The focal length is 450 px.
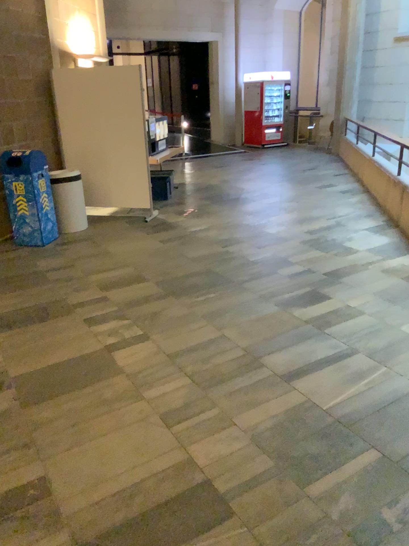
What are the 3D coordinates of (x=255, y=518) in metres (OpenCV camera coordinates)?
(0.21, 1.00, 1.81)

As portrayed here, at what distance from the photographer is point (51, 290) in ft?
13.1

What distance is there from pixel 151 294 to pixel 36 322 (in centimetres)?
94

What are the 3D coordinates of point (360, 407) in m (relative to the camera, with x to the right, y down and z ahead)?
(0.83, 0.74, 2.40)

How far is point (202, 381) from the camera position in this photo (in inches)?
105

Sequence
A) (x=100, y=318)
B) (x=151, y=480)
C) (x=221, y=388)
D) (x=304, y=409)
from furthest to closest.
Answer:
1. (x=100, y=318)
2. (x=221, y=388)
3. (x=304, y=409)
4. (x=151, y=480)

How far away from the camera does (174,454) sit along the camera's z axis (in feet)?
7.01

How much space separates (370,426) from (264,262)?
235cm

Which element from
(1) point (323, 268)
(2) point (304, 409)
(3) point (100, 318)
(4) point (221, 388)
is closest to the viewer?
(2) point (304, 409)

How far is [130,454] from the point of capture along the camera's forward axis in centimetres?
214

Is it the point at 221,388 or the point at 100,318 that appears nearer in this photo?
the point at 221,388

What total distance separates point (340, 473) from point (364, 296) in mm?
1914

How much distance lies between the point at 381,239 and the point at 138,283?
2.71m

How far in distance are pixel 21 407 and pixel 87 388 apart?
37 cm

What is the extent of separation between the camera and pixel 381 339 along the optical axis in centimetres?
304

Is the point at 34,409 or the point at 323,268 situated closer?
the point at 34,409

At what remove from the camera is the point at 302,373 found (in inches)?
107

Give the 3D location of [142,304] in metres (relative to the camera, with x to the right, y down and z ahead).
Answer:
(-0.49, 0.31, 3.67)

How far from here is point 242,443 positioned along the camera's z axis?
2.19 meters

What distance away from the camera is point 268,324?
3.30 meters

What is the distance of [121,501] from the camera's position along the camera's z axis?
1.90m

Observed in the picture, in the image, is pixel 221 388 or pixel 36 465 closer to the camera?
pixel 36 465

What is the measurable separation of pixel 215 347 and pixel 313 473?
1168 mm
